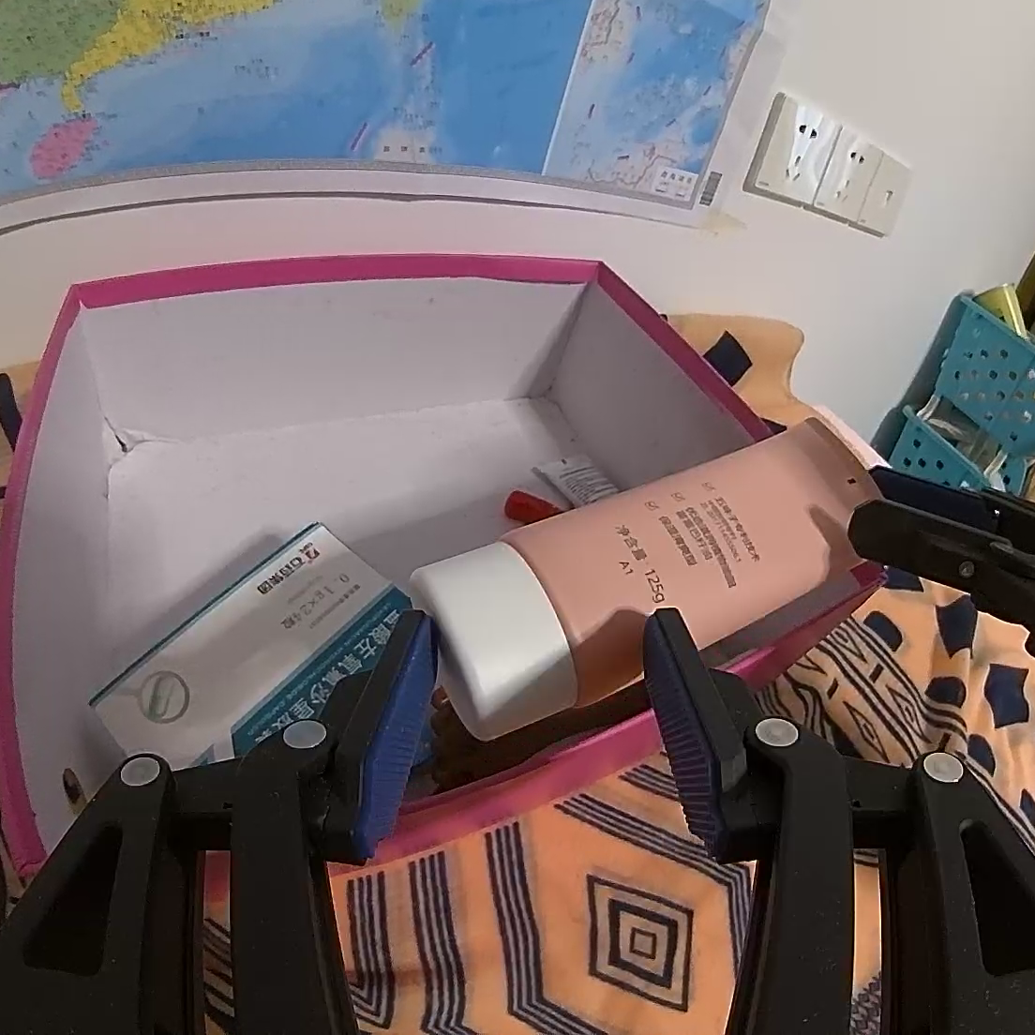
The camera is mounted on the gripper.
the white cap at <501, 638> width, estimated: 2.6 centimeters
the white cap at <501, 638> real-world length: 4.0 centimeters
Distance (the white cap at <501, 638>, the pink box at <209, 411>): 24.5 centimeters
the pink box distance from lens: 27.4 centimeters
